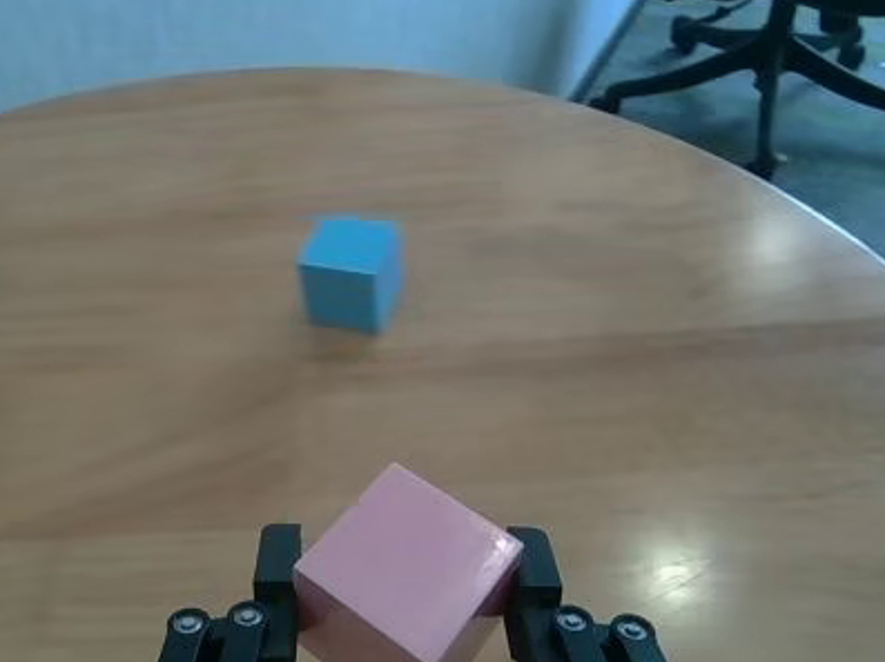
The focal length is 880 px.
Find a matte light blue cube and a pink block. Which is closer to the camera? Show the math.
Matte light blue cube: pixel (351, 261), depth ≈ 31.7 cm
Pink block: pixel (400, 585), depth ≈ 15.7 cm
Compare the depths: 15.7 < 31.7
Closer: pink block
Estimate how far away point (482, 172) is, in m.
0.402
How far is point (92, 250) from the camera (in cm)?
38.8
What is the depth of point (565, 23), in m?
1.636
